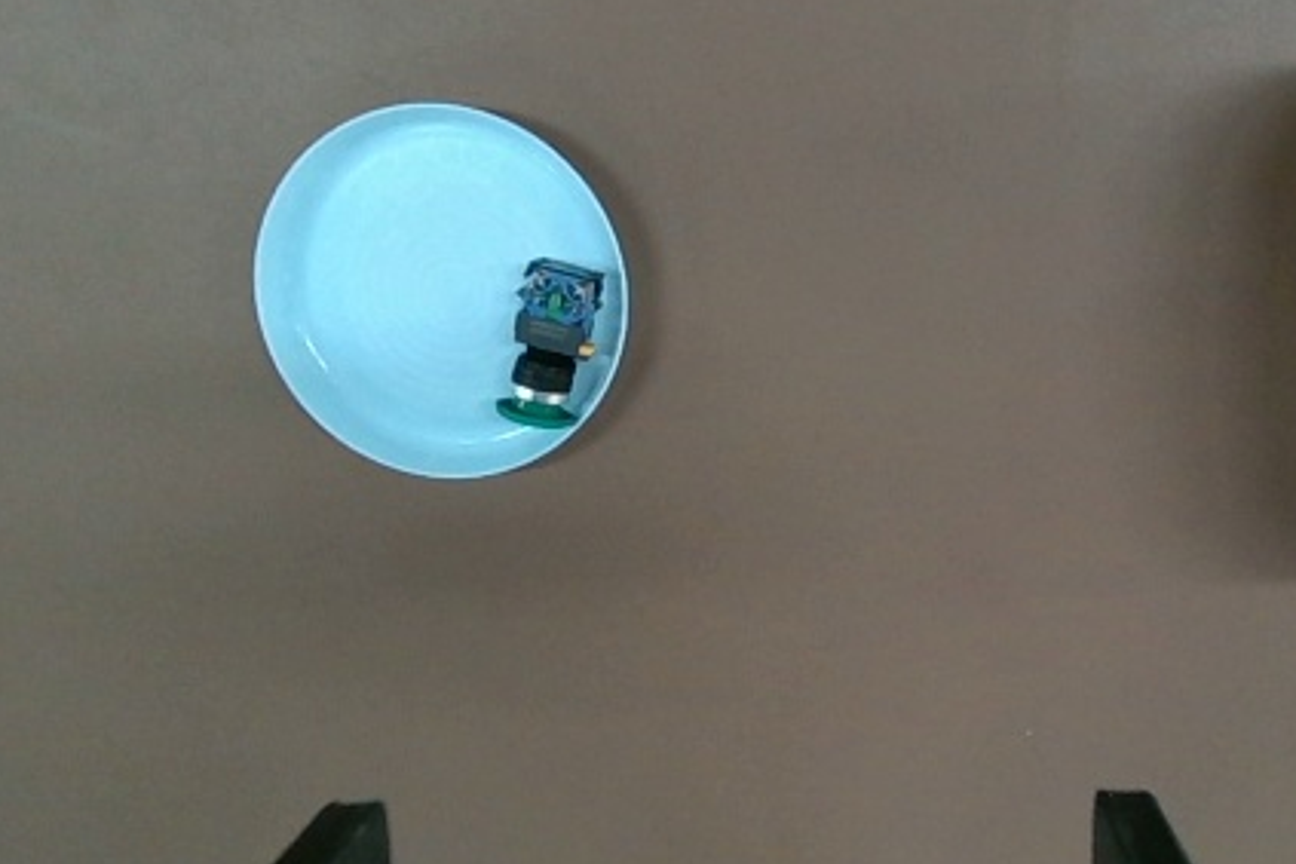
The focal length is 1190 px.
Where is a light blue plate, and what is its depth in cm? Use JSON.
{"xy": [409, 219], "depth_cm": 58.5}
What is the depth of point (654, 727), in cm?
63.7
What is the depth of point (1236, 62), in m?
0.55
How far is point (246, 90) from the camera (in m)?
0.58
